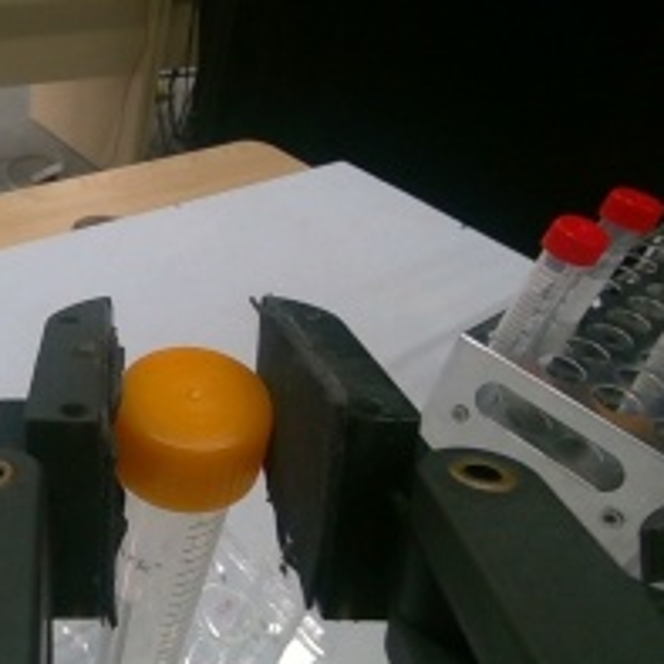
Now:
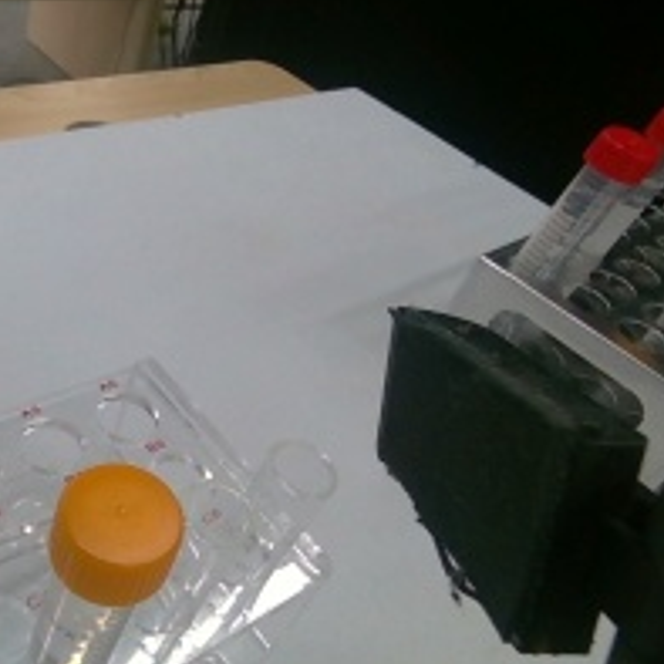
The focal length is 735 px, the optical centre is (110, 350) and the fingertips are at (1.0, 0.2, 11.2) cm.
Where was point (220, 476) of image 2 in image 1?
[232, 568]
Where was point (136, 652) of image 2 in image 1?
out of view
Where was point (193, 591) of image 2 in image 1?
out of view
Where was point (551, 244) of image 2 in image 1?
[527, 315]
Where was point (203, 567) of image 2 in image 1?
[221, 652]
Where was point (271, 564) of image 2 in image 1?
[281, 646]
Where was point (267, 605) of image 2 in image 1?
out of view
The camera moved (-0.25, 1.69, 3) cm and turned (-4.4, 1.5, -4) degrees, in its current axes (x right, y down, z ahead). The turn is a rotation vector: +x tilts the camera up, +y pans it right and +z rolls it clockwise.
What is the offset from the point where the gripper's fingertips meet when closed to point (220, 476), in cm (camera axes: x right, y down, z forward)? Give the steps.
In image 1: (232, 568)
Lens distortion: small
Without the rotation = (232, 568) rotated by (4.4, -1.5, 4) degrees = (197, 514)
Parallax in y = 514 - 476 = 38 px
Pixels from centre = 514 - 350 = 164 px
Depth = (focal length * move down - pixels from centre * move ahead) / parallax = (735 * 1.69 - 164 * 3) / 38 = (1242.15 - 492) / 38 = 750.15 / 38 = 19.7 cm
Right of the camera = (x - centre x) * depth / focal length = (220 - 110) * 19.7 / 735 = 2.9 cm
Down from the camera = (y - centre y) * depth / focal length = (476 - 350) * 19.7 / 735 = 3.4 cm
Offset = (right, down, depth) - fingertips = (2.9, 3.4, 19.7) - (1.0, 0.2, 11.2) = (1.9, 3.2, 8.5) cm
Between the fingers? no
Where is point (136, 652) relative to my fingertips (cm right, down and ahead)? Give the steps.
In image 1: out of view, so can't triangulate
Depth ≈ 15.6 cm
Right of the camera = (x - centre x) * depth / focal length = (136 - 110) * 15.6 / 735 = 0.6 cm
Down from the camera = (y - centre y) * depth / focal length = (652 - 350) * 15.6 / 735 = 6.4 cm
Offset = (right, down, depth) - fingertips = (0.6, 6.4, 15.6) - (1.0, 0.2, 11.2) = (-0.4, 6.2, 4.4) cm
Between the fingers? no
